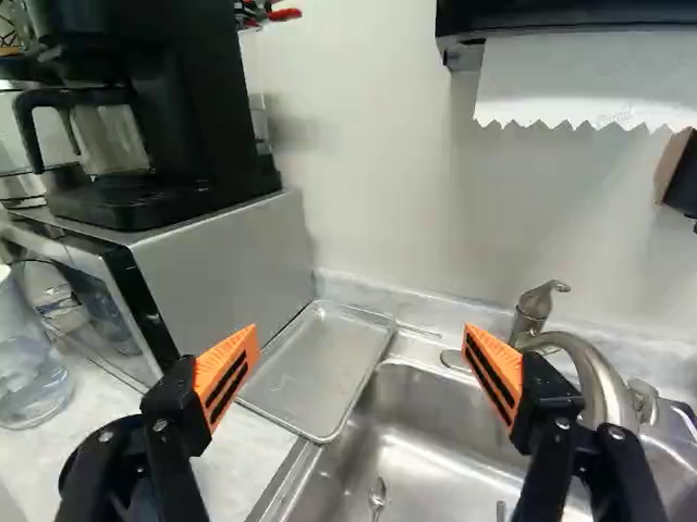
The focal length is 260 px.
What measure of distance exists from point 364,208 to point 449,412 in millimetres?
479

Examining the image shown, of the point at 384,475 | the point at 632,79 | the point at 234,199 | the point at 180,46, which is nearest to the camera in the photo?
the point at 632,79

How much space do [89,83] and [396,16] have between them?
47.5cm

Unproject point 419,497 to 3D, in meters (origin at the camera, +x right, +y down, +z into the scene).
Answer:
(0.122, 0.446, 0.508)

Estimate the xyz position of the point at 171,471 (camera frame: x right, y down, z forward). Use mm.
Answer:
(-64, 68, 87)

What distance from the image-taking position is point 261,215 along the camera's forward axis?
1.550ft

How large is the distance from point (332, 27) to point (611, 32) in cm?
43.0

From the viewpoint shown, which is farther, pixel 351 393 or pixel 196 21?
pixel 351 393

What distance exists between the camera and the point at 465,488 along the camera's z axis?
515mm

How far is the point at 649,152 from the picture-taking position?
1.215ft

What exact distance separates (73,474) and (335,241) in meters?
0.607

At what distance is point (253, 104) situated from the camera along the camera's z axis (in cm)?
45.9

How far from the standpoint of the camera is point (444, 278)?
0.598m

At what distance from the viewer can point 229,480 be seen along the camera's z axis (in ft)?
1.196

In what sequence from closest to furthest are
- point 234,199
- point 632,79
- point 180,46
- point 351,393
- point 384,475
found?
point 632,79
point 180,46
point 234,199
point 351,393
point 384,475

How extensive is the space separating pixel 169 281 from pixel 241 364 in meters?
0.258

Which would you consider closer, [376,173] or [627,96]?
[627,96]

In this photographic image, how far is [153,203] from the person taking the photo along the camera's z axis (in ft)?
1.100

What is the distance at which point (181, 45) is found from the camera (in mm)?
322

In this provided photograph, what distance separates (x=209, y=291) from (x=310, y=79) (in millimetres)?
455

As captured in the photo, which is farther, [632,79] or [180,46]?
[180,46]

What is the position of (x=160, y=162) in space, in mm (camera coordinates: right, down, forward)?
(-308, -173, 399)

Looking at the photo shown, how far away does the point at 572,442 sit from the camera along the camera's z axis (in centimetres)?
9.6
